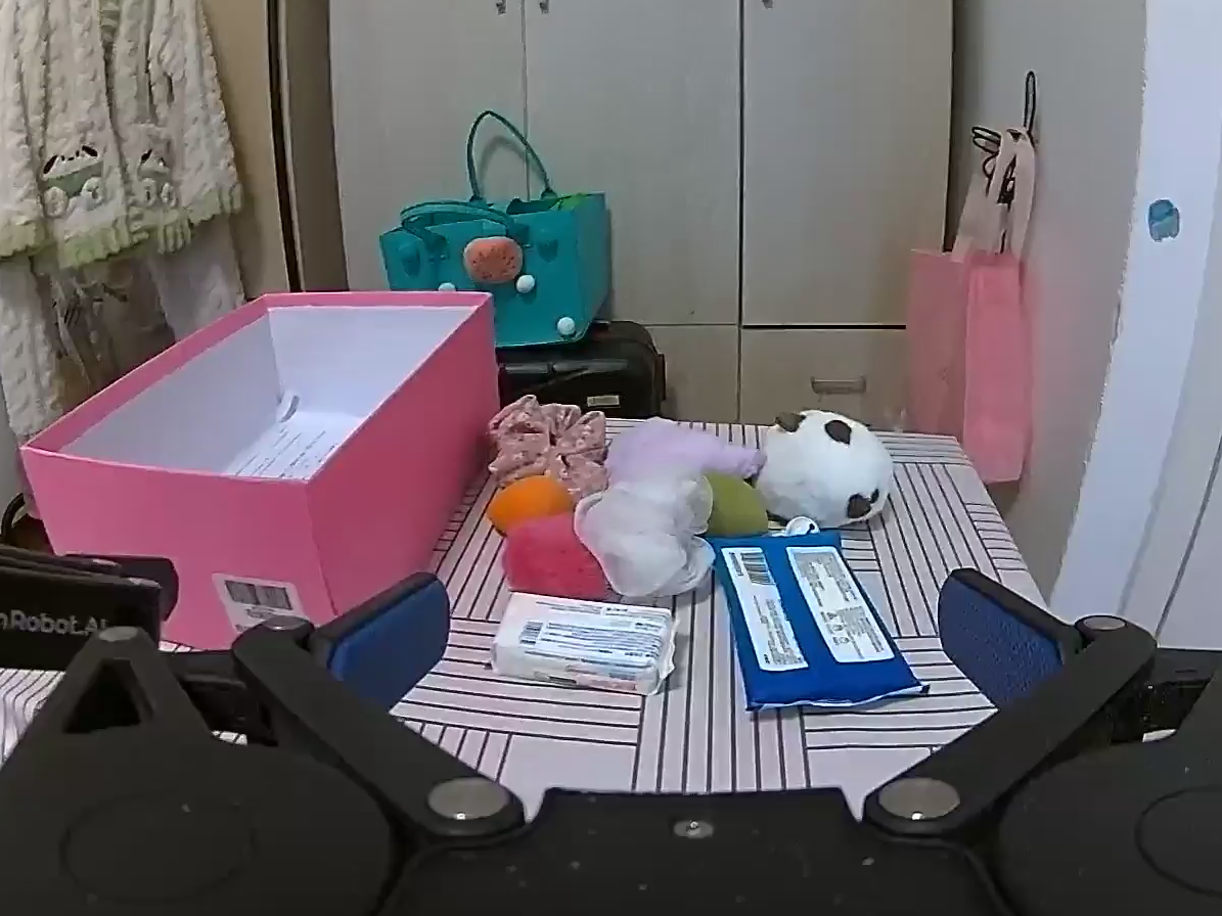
Pulling a string tight with the blue packet at pixel [813, 643] as the anchor and the orange ball as the far end, which way does it stretch in the image, left or right?
=> left
If you kept only the pixel columns with index below width / 2, would the white panda plush still be visible?
=> no
Looking from the camera, where would a wedge on the blue packet at pixel [813, 643] stop it from drifting sideways into the orange ball, left or right?
=> left
